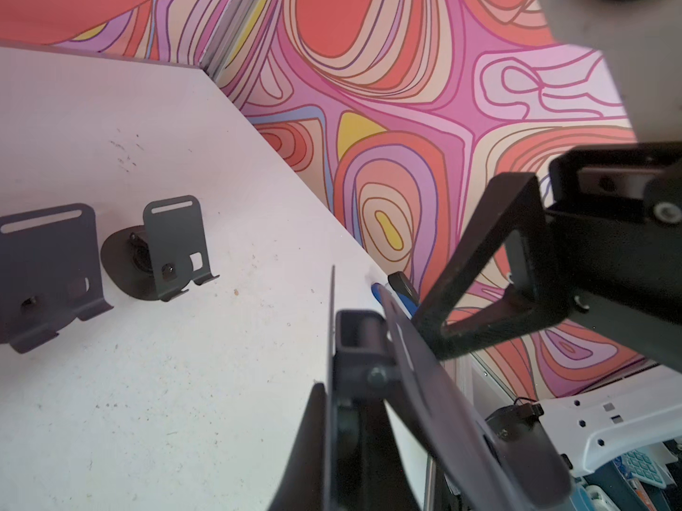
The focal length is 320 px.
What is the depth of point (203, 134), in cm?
52.3
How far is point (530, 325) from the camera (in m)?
0.139
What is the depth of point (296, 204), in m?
0.579
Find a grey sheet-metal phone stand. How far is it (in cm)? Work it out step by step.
Position in the image: (17, 285)
Endpoints: (5, 216), (31, 349)
Apparent span = √((31 − 5)² + (349 − 216)²) = 136 px
Physical span ≈ 8.4 cm
Distance from the camera = focal length × physical span ÷ apparent span = 320 × 8.4 ÷ 136 = 19.8 cm
